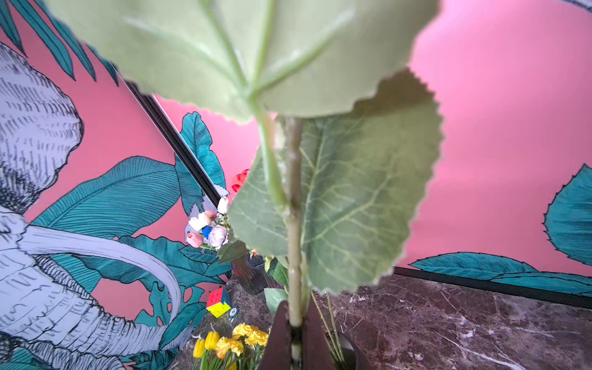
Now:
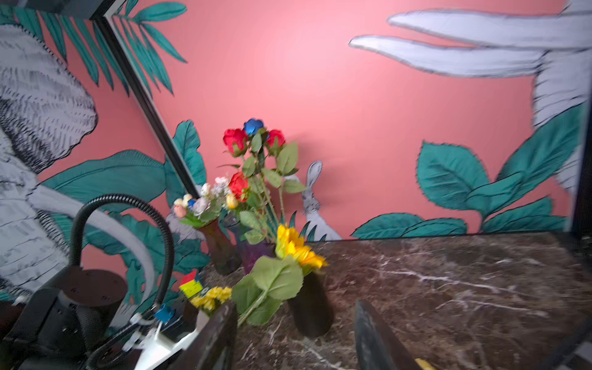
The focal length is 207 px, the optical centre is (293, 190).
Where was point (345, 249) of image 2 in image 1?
[404, 291]
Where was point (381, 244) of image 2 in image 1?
[459, 294]
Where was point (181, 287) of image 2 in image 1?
[209, 307]
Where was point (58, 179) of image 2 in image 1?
[51, 214]
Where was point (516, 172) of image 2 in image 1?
out of view
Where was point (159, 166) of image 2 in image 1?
[169, 170]
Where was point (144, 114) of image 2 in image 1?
[142, 106]
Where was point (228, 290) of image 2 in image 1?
[260, 335]
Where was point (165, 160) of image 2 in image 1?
[175, 160]
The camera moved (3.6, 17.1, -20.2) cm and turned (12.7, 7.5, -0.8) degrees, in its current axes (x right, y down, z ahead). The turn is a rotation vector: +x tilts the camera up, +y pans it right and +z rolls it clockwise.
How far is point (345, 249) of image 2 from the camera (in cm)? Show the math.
Match in image 1: (404, 291)
Lens distortion: small, but non-square pixels can throw off triangulation
Depth ≈ 69.5 cm
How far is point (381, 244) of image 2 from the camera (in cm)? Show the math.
Match in image 1: (459, 294)
Lens distortion: small, but non-square pixels can throw off triangulation
Depth ≈ 66.1 cm
